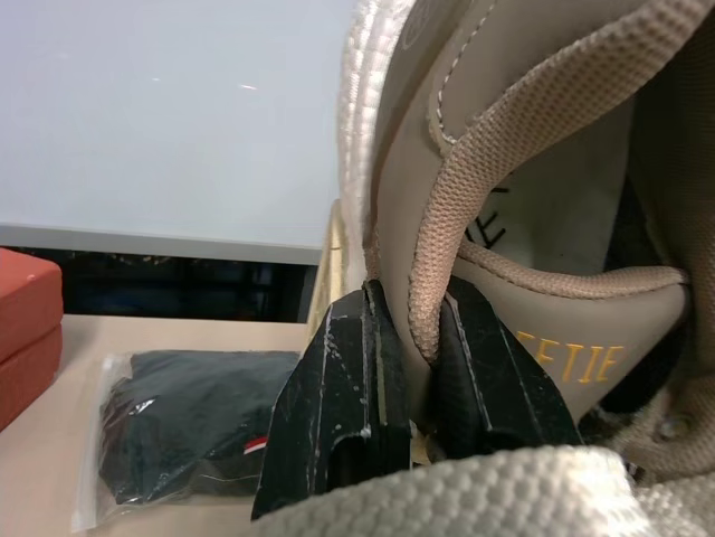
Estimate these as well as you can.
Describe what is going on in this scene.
Dark gripper fingers are closed around the edge of a beige fabric item with woven trim, seen very close up. Behind it, on a pale surface, are a clear plastic bag with dark fabric inside and part of a red object at the left. A large plain white panel fills the upper background.
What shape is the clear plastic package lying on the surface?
Roughly rectangular and flat
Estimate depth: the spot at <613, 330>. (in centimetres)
8.7 centimeters
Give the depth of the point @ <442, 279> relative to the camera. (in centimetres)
7.3 centimeters
